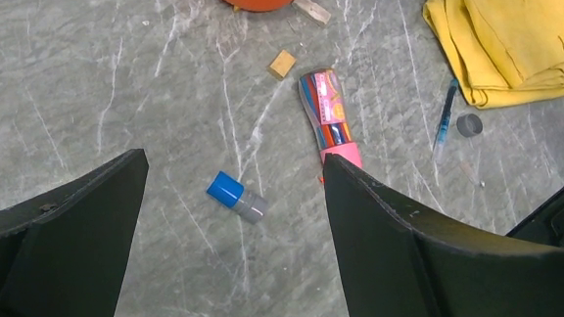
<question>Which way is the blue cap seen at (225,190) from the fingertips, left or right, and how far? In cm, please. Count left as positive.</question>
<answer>+1.9</answer>
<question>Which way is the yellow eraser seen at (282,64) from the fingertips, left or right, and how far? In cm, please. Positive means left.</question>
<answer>-4.3</answer>
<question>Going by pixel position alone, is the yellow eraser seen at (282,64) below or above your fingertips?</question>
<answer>above</answer>
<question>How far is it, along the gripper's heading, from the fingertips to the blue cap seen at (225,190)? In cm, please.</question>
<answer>10.5</answer>
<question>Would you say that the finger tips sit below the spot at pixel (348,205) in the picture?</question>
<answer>no</answer>
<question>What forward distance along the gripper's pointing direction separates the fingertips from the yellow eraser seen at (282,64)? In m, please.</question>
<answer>0.266</answer>
